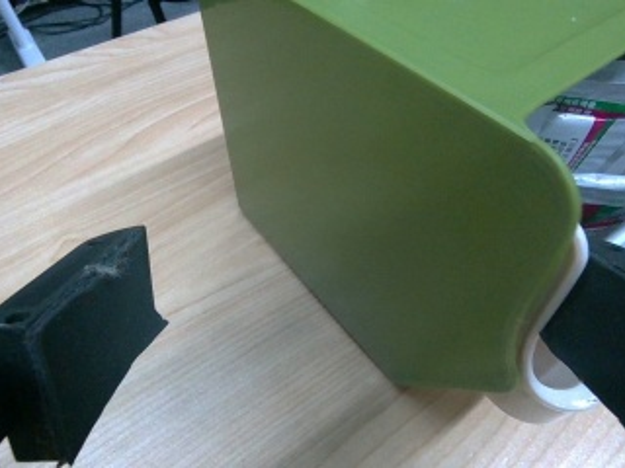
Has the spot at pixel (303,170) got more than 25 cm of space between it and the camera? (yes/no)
no
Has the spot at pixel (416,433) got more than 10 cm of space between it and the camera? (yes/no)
yes
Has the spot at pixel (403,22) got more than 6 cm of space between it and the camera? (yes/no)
yes
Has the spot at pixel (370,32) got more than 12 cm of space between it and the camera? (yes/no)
no
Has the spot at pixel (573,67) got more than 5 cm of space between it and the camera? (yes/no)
yes
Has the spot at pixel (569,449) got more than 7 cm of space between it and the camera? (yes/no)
yes
